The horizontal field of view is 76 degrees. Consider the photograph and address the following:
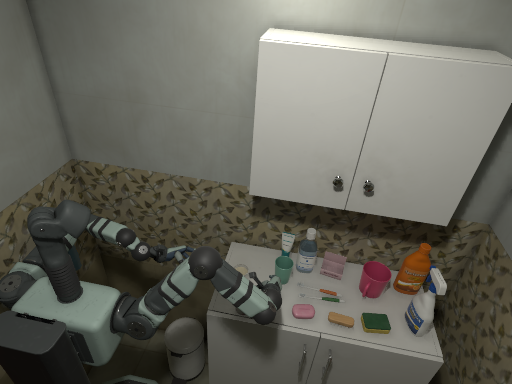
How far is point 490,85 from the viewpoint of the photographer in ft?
2.678

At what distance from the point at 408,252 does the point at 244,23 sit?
111.4 centimetres

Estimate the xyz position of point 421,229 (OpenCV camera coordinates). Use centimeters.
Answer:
(67.1, 15.2, 133.0)

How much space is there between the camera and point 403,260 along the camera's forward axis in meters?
1.437

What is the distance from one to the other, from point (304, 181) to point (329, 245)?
0.512 metres

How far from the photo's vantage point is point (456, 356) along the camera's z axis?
4.397 feet

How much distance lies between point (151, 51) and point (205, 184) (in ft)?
1.795

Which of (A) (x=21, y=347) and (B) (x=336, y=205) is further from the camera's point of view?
(B) (x=336, y=205)

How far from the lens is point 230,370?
4.729 ft

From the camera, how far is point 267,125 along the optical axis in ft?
3.226

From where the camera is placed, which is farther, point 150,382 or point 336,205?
point 150,382

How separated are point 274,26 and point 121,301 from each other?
958 millimetres

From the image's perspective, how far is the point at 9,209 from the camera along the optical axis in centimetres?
117.4

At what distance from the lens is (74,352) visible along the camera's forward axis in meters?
0.879

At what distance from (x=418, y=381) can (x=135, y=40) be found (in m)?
1.598

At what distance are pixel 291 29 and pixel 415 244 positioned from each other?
3.228ft

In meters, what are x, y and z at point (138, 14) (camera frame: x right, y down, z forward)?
(-0.382, -0.577, 1.067)

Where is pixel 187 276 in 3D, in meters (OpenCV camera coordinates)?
(-0.182, 0.225, 0.874)

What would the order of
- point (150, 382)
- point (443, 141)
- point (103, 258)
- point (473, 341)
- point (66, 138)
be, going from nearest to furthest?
point (443, 141) < point (473, 341) < point (66, 138) < point (150, 382) < point (103, 258)

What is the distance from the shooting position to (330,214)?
1.371m

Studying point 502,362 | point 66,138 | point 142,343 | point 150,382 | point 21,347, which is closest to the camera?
point 21,347

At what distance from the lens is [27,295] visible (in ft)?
3.125

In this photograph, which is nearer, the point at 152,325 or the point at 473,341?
the point at 152,325
